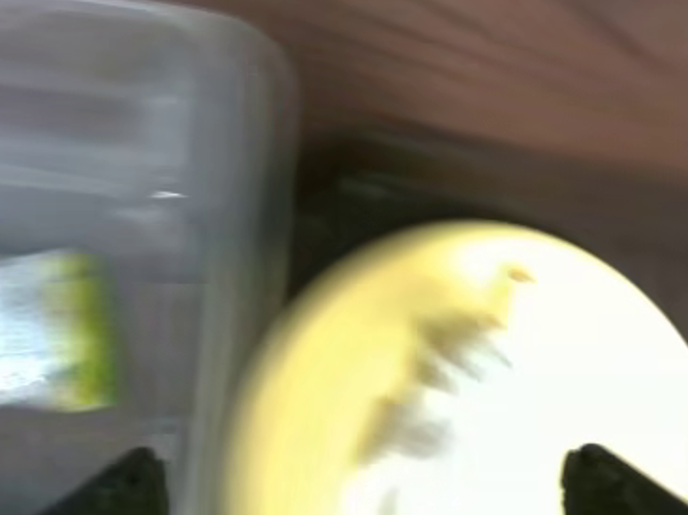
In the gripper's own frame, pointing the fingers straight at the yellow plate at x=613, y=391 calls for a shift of 9.7 centimeters to the right and 7.6 centimeters down.
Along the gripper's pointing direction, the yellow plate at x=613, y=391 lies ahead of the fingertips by 11.8 centimeters.
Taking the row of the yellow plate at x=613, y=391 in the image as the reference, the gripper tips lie below it.
